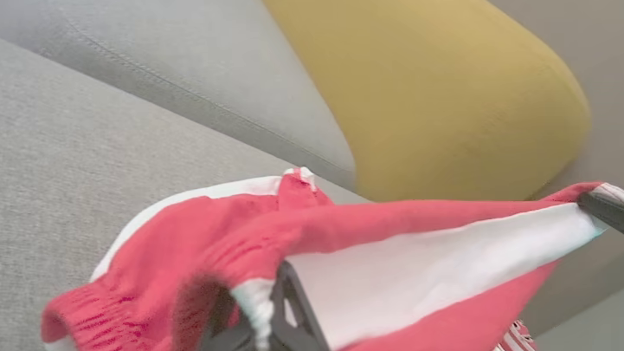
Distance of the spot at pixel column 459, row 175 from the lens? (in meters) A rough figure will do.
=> 0.77 meters.
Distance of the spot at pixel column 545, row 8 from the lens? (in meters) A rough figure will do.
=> 1.06 meters.
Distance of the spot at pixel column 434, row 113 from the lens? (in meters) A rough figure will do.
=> 0.78 meters.
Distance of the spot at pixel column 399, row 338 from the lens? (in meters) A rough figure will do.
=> 0.14 meters.
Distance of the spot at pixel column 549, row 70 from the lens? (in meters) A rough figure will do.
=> 0.74 meters.
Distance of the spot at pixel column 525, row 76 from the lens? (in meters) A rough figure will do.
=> 0.73 meters.
